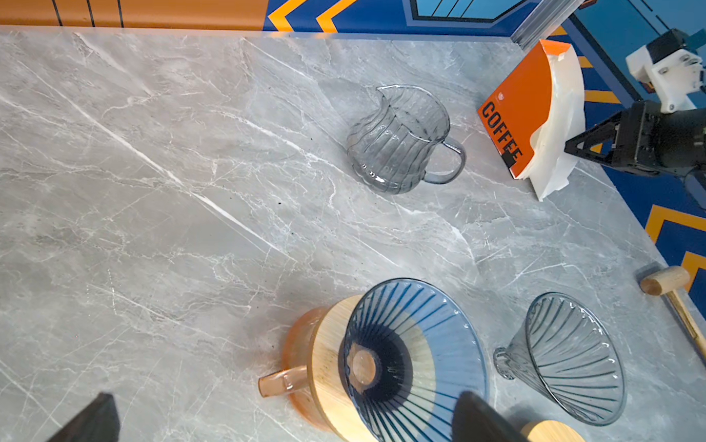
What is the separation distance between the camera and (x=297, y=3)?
515mm

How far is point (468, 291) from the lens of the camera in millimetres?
459

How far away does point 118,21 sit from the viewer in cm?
41.0

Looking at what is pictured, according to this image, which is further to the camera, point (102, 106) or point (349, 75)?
point (349, 75)

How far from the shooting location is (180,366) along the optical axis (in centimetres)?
28.4

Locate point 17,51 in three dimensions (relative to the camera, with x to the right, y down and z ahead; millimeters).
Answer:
(-377, -179, 322)

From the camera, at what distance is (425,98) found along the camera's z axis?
0.43 meters

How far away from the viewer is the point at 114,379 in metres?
0.26

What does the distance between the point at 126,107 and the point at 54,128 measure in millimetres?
76

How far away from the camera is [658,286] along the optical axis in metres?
0.58

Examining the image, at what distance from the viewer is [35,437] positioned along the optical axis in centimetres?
22.2

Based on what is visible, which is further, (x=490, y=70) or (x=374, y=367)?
(x=490, y=70)

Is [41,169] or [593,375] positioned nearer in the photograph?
[41,169]

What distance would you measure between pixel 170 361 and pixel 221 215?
0.469ft

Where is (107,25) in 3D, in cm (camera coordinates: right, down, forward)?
(-32.8, -24.7, 40.7)

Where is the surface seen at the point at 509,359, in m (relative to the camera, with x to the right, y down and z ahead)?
(0.161, 0.137, 0.407)

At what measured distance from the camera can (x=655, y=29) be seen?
2.231ft

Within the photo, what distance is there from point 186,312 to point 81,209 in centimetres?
14.1

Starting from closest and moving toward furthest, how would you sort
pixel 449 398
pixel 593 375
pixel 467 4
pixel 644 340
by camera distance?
pixel 449 398, pixel 593 375, pixel 644 340, pixel 467 4

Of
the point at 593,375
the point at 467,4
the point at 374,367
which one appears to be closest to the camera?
the point at 374,367

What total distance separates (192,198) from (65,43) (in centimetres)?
24.1

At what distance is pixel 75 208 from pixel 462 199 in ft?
1.57

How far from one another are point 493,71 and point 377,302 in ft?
2.00
